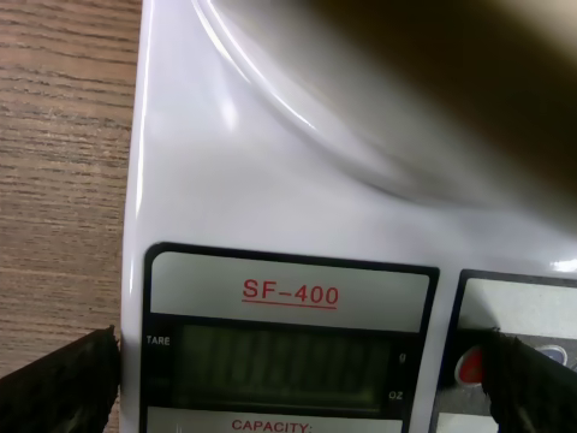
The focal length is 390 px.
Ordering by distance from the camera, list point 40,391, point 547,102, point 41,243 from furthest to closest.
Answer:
point 41,243 > point 547,102 > point 40,391

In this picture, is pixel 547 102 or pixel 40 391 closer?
pixel 40 391

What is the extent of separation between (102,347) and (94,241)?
0.034 meters

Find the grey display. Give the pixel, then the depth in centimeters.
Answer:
(273, 361), 9.3 centimeters

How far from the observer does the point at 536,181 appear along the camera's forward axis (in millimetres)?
89

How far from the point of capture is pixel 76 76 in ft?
0.362

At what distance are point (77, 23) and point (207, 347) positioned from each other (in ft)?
0.309

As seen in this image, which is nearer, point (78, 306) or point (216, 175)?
point (216, 175)

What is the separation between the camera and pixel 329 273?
90mm

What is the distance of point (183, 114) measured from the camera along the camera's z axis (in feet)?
0.288

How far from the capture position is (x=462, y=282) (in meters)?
0.090

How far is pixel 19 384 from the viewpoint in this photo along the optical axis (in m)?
0.068

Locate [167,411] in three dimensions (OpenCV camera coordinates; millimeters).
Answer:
(-29, 48, 96)

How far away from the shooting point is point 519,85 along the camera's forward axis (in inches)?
3.61

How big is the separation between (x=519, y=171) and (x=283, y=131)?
0.057 meters

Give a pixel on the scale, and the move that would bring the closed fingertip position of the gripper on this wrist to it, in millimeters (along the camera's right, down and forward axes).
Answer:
(284, 179), offset (-5, -42, -7)

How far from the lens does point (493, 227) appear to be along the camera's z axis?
88 millimetres

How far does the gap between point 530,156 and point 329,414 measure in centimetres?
8.0

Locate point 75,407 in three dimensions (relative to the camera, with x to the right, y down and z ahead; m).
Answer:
(-0.044, 0.039, 0.082)
